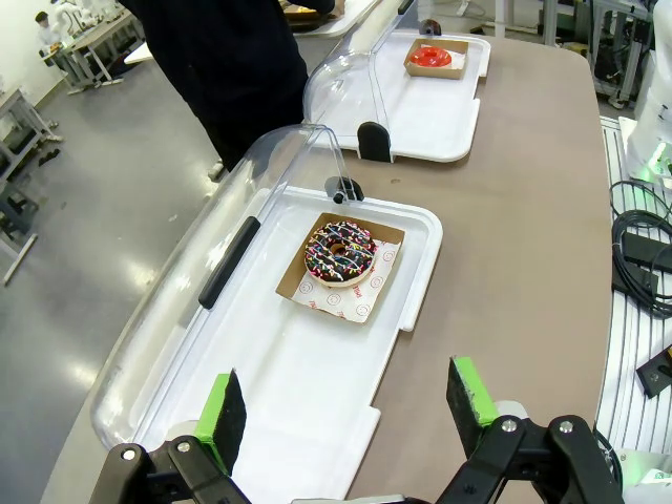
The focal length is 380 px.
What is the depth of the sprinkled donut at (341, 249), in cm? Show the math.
Real size ≈ 9.2 cm
Edge pixels: (322, 283), (357, 224)
Apparent size = √((357 - 322)² + (283 - 224)²) = 69 px
Distance from the camera = focal length × real size / apparent size = 380 × 9.2 / 69 = 50.7 cm
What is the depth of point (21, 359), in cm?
169.4
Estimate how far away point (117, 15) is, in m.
3.143
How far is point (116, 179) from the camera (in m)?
2.361
